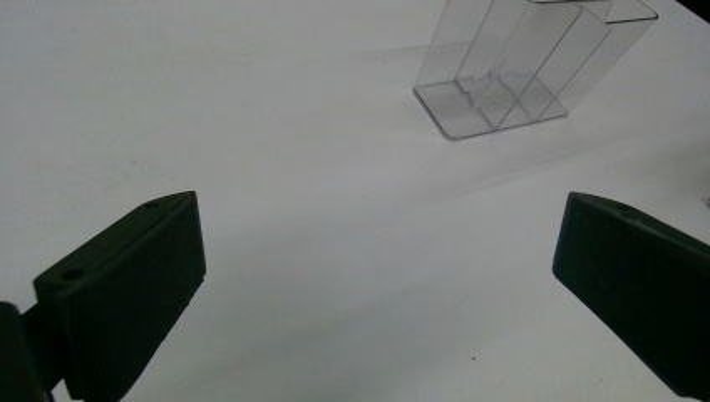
What is the depth value of the surface at (111, 51) in meters? Reply in plain English.
Maybe 0.248 meters.
Can you tell how far the surface at (563, 263) is from the camera in meters? Reply in plain English.
0.092 meters, roughly.
From the camera, how far is the surface at (603, 312) in meters? Reply in plain English.
Maybe 0.082 meters.
What is the direct line distance between the surface at (51, 175) and the surface at (565, 66) in meters? Reply in plain English.
The distance is about 0.308 meters.
In terms of distance from the camera, does the surface at (565, 66) exceed the surface at (51, 175)? Answer yes or no.
Yes
Depth estimate for the surface at (374, 360), please. Give it in meters. Reply in plain English.
Looks like 0.169 meters.
